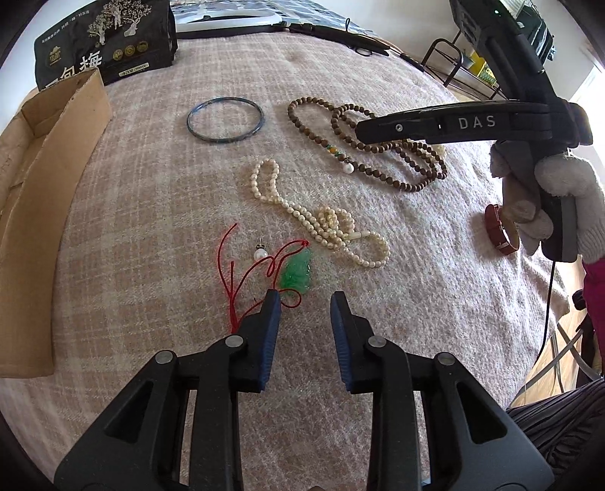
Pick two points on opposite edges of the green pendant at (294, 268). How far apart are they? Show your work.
True span: about 1.6 cm
Edges: (282, 268), (310, 270)
Span in the image = sqrt((310 - 282)^2 + (270 - 268)^2) = 28 px
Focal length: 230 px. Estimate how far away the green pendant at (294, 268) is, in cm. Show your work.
Distance = focal length * true span / span in the image = 230 * 1.6 / 28 = 13.1 cm
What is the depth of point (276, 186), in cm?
15.9
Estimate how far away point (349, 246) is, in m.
0.153
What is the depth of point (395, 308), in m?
0.141
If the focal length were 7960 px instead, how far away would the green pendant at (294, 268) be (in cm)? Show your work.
Distance = focal length * true span / span in the image = 7960 * 1.6 / 28 = 454.9 cm
